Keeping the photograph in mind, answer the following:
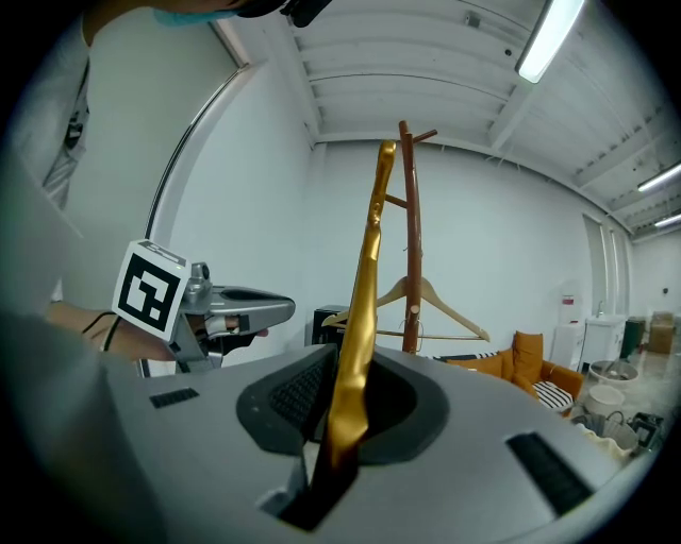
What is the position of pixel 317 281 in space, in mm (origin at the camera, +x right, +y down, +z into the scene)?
(-239, 117, 1401)

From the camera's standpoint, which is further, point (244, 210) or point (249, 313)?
point (244, 210)

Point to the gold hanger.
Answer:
[367, 277]

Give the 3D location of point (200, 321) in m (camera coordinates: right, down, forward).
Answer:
(-0.133, 0.050, 0.115)

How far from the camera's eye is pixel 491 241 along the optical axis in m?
1.198

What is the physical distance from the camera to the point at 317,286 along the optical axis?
4.578 ft

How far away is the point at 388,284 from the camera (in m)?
1.322

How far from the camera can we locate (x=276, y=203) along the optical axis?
1049 millimetres

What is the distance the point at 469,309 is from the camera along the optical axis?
1183mm

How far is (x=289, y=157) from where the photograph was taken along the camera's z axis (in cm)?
113.2

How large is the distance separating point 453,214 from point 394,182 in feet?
2.109

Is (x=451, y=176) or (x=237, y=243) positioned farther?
(x=451, y=176)

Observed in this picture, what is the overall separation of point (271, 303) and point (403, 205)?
1.188ft

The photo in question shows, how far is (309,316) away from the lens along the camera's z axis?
53.30 inches

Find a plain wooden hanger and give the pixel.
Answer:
(418,302)

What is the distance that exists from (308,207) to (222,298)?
149.6cm

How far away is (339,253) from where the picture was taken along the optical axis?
1404 millimetres

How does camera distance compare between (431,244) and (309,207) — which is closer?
(431,244)

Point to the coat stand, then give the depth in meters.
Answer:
(410, 235), 0.354 meters

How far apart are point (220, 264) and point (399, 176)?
5.310 feet
